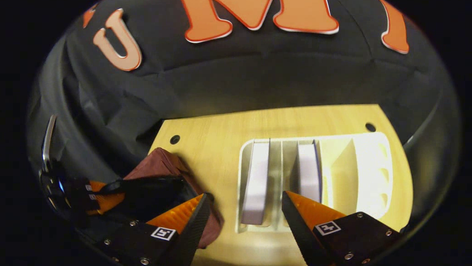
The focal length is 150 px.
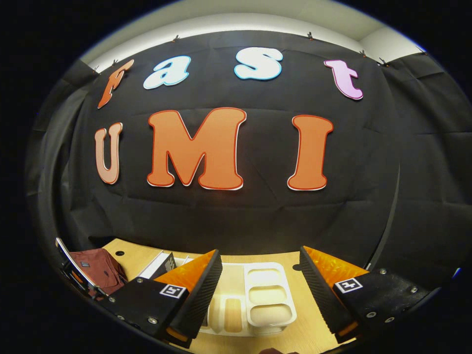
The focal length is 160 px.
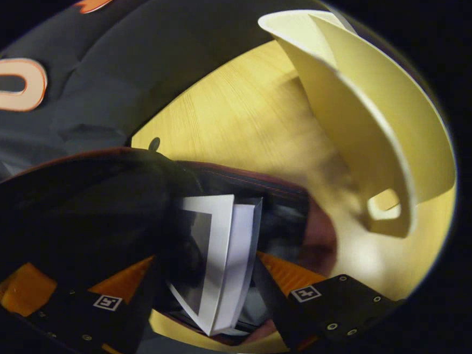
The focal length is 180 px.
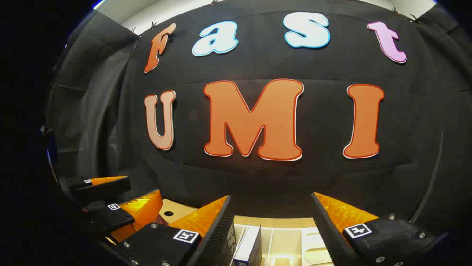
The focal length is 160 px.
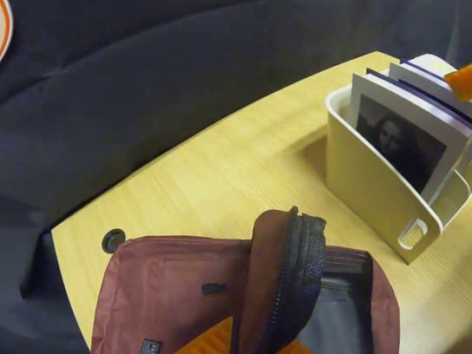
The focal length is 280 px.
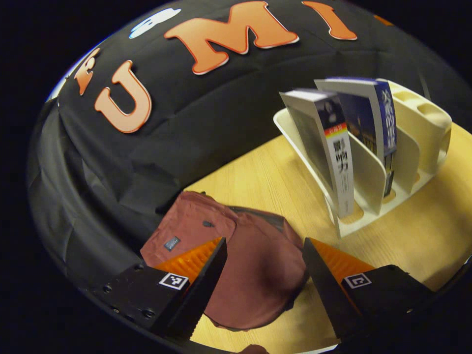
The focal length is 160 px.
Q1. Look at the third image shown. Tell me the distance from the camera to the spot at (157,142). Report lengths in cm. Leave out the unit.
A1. 44.2

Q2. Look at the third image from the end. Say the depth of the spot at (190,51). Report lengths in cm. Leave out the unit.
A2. 64.9

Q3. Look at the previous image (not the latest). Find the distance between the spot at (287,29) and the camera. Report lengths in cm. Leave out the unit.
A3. 48.8

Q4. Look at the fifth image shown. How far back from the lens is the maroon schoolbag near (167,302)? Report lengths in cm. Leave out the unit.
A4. 30.4

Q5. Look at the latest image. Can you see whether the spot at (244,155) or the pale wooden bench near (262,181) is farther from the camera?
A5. spot at (244,155)

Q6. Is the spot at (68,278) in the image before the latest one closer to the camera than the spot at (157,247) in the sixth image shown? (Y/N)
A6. N

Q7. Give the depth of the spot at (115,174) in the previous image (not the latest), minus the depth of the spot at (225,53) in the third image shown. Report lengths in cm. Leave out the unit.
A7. 18.6

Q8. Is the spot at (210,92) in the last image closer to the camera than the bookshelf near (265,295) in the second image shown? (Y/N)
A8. N

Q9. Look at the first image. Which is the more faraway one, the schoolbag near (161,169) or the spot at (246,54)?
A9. schoolbag near (161,169)

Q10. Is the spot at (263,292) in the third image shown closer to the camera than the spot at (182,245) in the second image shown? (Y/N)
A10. Y

